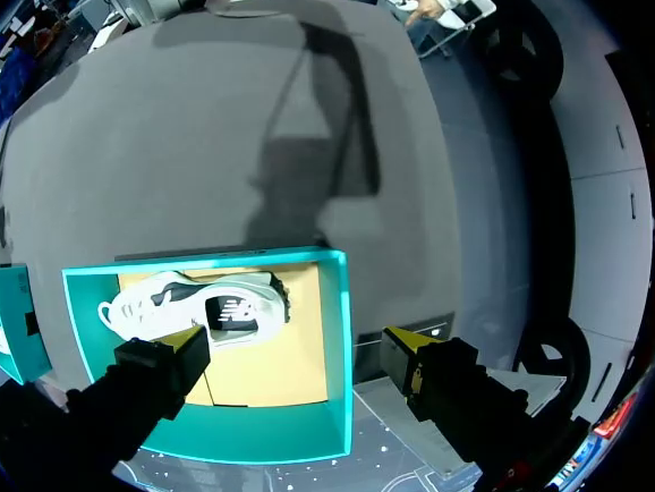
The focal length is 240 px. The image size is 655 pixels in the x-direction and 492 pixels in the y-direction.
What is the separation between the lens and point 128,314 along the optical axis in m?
0.242

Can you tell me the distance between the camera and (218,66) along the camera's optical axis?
12.86 inches

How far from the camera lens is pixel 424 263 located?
41.3cm

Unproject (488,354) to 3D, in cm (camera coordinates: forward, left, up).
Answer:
(145.0, -130.8, -85.1)

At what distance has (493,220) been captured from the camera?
1430mm

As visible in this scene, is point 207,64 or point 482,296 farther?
point 482,296

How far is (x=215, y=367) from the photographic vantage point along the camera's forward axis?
0.338 m

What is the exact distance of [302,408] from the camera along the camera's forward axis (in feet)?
1.166

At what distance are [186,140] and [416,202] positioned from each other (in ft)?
1.363

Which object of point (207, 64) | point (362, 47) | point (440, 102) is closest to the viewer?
point (207, 64)

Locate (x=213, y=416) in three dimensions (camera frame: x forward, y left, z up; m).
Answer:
(0.307, 0.191, -0.303)

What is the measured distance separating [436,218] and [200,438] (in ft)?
1.845

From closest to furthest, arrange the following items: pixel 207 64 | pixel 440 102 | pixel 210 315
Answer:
pixel 210 315 < pixel 207 64 < pixel 440 102

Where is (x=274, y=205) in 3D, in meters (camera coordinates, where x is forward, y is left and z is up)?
(0.358, 0.080, 0.062)

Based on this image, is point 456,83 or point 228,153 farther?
point 456,83

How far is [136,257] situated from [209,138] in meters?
0.238

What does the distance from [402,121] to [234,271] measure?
1.318ft

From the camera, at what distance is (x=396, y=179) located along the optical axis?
39.7 centimetres

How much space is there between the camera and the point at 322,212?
1.224 feet

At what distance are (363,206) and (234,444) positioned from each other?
436mm

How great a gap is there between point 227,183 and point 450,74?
78.68 inches

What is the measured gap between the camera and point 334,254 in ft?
0.767

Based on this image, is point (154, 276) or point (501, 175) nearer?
point (154, 276)
